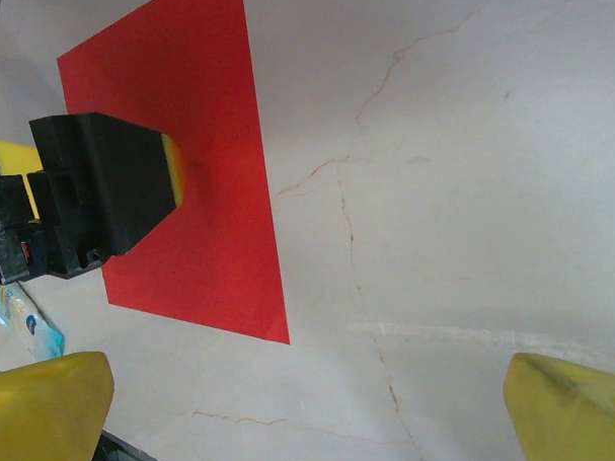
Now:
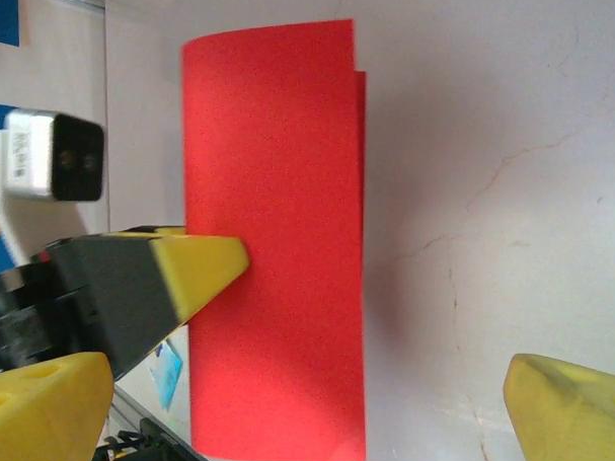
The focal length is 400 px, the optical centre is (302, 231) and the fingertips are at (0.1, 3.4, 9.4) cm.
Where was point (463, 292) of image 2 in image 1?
[359, 224]
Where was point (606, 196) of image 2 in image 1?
[512, 91]
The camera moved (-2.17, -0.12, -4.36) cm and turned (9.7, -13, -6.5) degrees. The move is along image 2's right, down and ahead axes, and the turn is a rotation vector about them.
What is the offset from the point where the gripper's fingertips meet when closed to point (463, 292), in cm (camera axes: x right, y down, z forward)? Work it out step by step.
Same point in image 1: (359, 224)
Lens distortion: small, but the shift is too small to rely on once the turn is undone
Depth ≈ 20.6 cm
Right of the camera = (x − centre x) × depth / focal length = (463 − 302) × 20.6 / 400 = 8.3 cm
Down from the camera = (y − centre y) × depth / focal length = (292 − 231) × 20.6 / 400 = 3.1 cm
Offset = (right, down, depth) − fingertips = (8.3, 3.1, 20.6) − (0.1, 3.4, 9.4) = (8.2, -0.3, 11.2) cm
Would the fingertips close on that exact spot? no
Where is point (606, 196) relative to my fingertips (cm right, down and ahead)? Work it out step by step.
Same point in image 1: (512, 91)
Lens distortion: small
Without the rotation = (512, 91) rotated by (-9.7, 13, 6.5) degrees = (646, 180)
Parallax in x = 646 − 606 = 40 px
Pixels from centre = 646 − 302 = 344 px
Depth = (focal length × move right − pixels from centre × move ahead) / parallax = (400 × (-2.17) − 344 × (-4.36)) / 40 = (-868 − (-1499.84)) / 40 = 631.84 / 40 = 15.8 cm
Right of the camera ≈ 12.2 cm
Down from the camera ≈ -1.4 cm
Offset = (right, down, depth) − fingertips = (12.2, -1.4, 15.8) − (0.1, 3.4, 9.4) = (12.1, -4.8, 6.4) cm
Would the fingertips close on that exact spot? no
